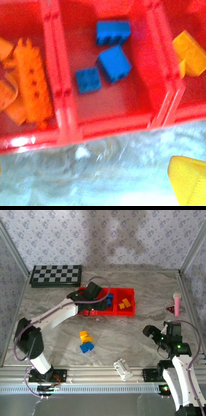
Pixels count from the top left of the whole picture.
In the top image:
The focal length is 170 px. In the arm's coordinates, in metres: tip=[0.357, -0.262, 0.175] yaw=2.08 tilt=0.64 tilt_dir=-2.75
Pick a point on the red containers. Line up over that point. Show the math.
Red containers: pixel (56, 92)
Where the gripper would land: (73, 147)
Offset right in the image ≈ -0.020 m
Offset up in the image ≈ 0.062 m
Image right, in the arm's axes = (cos(yaw), sin(yaw)) = (cos(2.08), sin(2.08)) = (-0.487, 0.873)
Image up, in the arm's axes = (-sin(yaw), cos(yaw)) = (-0.873, -0.487)
Move = offset right × image right + offset up × image up = -0.020 × (-0.487, 0.873) + 0.062 × (-0.873, -0.487) = (-0.044, -0.048) m
New position = tip + move = (0.357, -0.262) + (-0.044, -0.048) = (0.313, -0.310) m
Length of the move = √((-0.044)² + (-0.048)²) = 0.065 m
Lined up before moving (within 0.02 m)? 0.065 ≥ 0.02, so no
